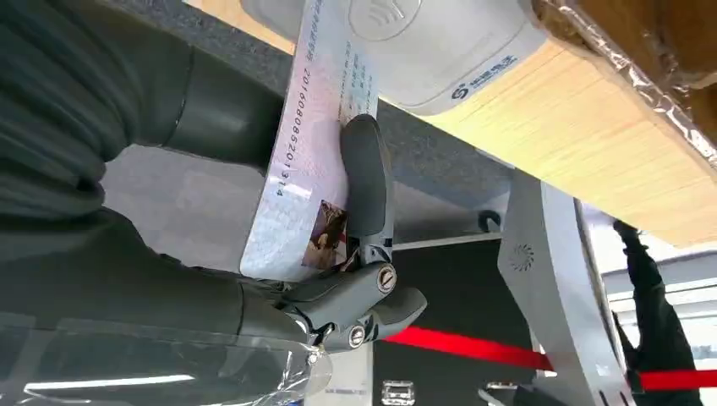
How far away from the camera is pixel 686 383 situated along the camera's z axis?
111.2 cm
